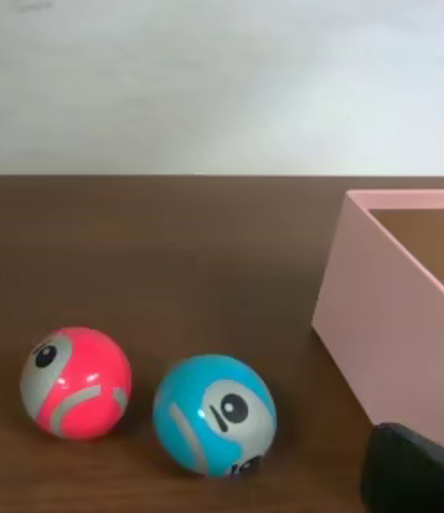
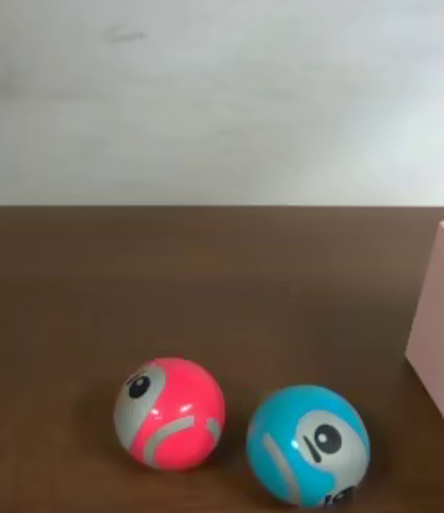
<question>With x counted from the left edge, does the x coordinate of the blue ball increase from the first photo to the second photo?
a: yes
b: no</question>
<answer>a</answer>
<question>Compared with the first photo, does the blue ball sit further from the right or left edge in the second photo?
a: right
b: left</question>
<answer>b</answer>
